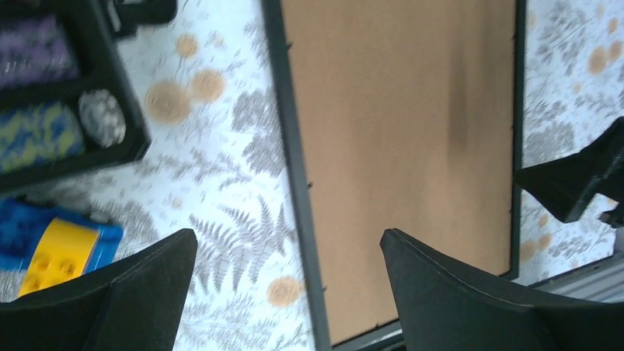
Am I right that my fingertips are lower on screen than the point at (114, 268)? no
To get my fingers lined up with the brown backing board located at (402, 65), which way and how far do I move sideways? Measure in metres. right: 0.124 metres
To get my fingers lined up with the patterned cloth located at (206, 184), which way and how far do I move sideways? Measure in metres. left: 0.087 metres
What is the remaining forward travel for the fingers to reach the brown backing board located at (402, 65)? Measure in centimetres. about 27.4 centimetres
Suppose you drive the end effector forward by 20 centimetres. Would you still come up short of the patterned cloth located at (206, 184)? no
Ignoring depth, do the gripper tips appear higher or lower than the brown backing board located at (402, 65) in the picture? lower
